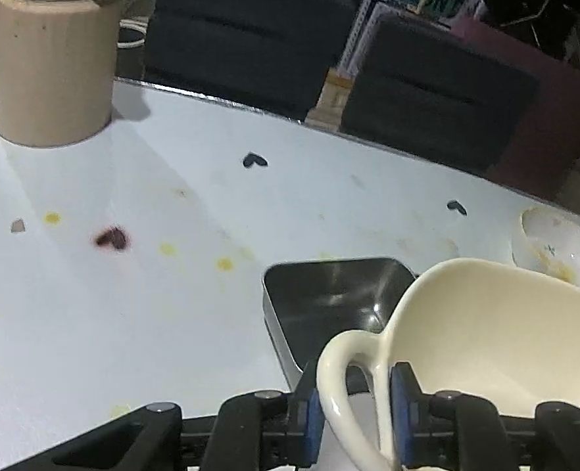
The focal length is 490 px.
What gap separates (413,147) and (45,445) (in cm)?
96.2

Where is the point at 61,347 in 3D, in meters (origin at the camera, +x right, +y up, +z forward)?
(-0.168, -0.078, 0.324)

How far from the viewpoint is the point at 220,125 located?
23.34 inches

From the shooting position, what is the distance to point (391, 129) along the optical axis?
102.8 centimetres

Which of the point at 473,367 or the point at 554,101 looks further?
the point at 554,101

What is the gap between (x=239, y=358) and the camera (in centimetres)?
36.2

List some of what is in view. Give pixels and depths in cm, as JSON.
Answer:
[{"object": "bench", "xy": [98, 291], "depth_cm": 37.0}, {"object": "cream bowl", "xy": [519, 357], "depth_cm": 20.8}]

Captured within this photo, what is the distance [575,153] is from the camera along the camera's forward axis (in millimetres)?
2178

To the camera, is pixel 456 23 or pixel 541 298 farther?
pixel 456 23

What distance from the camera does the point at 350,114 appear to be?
3.323 feet

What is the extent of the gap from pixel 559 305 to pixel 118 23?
1.570 feet

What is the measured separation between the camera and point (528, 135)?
2.031 meters

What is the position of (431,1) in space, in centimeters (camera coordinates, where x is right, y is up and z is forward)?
(57.1, 100.9, 186.9)

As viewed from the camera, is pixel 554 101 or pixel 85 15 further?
pixel 554 101

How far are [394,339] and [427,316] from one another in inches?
1.34

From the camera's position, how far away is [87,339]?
1.104 ft

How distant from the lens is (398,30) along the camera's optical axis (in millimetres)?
889

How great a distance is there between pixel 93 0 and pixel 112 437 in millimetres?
442
